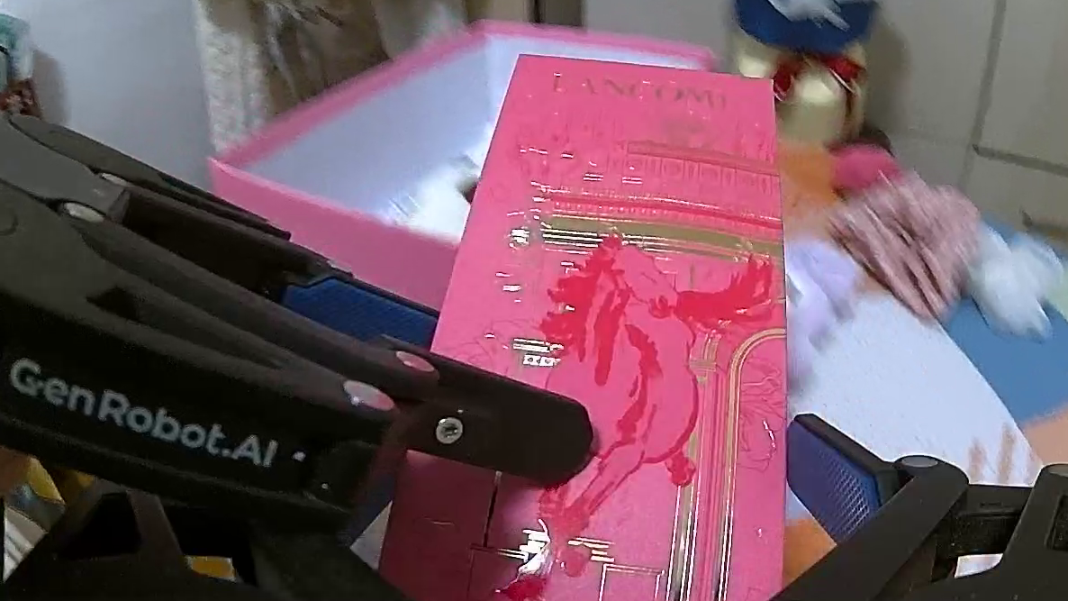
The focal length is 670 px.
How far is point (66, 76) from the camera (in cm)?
109.5
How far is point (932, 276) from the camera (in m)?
0.367
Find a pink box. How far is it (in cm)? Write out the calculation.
Location: (619, 263)
Opposite edges: (437, 329), (785, 352)
Span in the image = sqrt((785 - 437)^2 + (352 - 329)^2) = 349 px
Real span ≈ 8.3 cm
Depth = focal length * real span / span in the image = 670 * 8.3 / 349 = 15.9 cm
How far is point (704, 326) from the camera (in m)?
0.157
